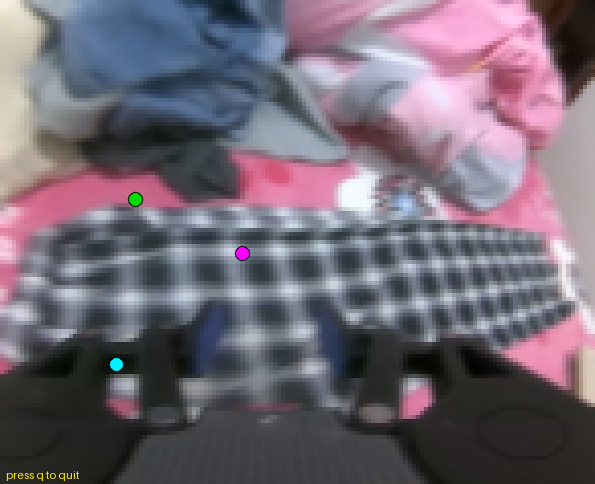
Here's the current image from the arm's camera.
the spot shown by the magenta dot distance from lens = 43cm
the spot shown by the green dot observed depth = 41cm
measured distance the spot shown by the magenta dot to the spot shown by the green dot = 15cm
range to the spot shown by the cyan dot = 8cm
